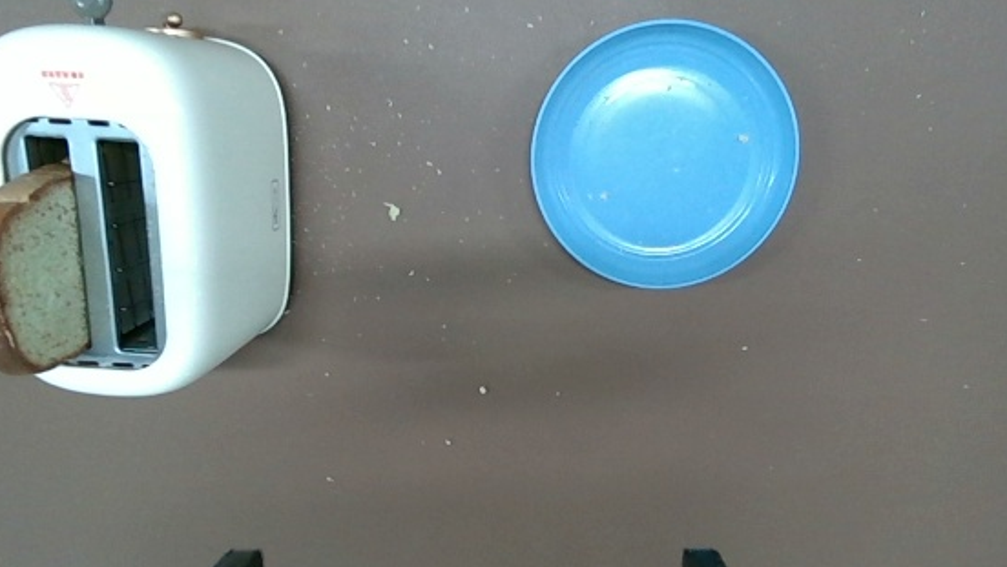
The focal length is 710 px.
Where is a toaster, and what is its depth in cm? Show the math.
Location: (163, 115)
Endpoints: (121, 28), (154, 393)
Apparent size = √((154 − 121)² + (393 − 28)²) = 366 px
Actual size ≈ 21.4 cm
Distance from the camera = focal length × actual size ÷ apparent size = 710 × 21.4 ÷ 366 = 41.5 cm
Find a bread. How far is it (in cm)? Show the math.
Location: (17, 245)
Endpoints: (10, 183), (30, 372)
Apparent size = √((30 − 10)² + (372 − 183)²) = 190 px
Actual size ≈ 10.2 cm
Distance from the camera = focal length × actual size ÷ apparent size = 710 × 10.2 ÷ 190 = 38.1 cm
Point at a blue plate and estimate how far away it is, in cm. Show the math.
Location: (666, 130)
Endpoints: (531, 154), (798, 154)
Apparent size = 798 − 531 = 267 px
Actual size ≈ 19.8 cm
Distance from the camera = focal length × actual size ÷ apparent size = 710 × 19.8 ÷ 267 = 52.7 cm
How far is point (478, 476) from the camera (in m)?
0.627
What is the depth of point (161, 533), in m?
0.652
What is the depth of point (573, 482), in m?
0.626
